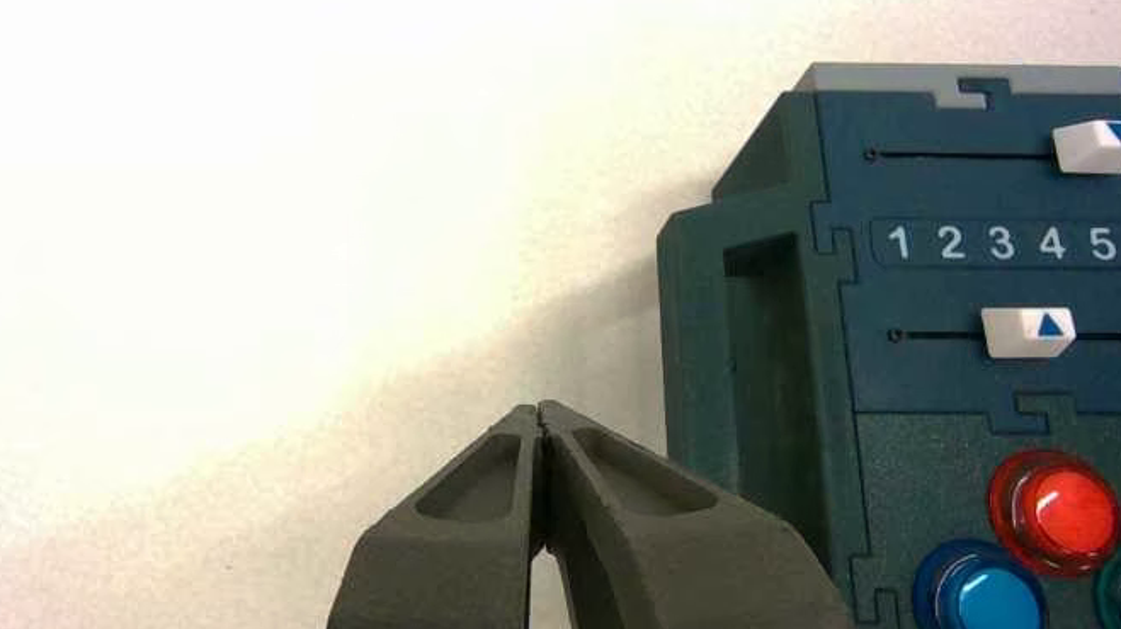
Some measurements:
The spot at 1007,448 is 9 centimeters above the work surface.
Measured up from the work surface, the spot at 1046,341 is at 10 centimeters.
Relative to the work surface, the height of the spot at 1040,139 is 9 centimeters.
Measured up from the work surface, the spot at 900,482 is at 9 centimeters.
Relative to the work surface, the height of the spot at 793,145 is 8 centimeters.
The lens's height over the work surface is 28 centimeters.
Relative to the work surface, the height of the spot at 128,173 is 0 centimeters.
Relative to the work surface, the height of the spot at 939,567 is 9 centimeters.
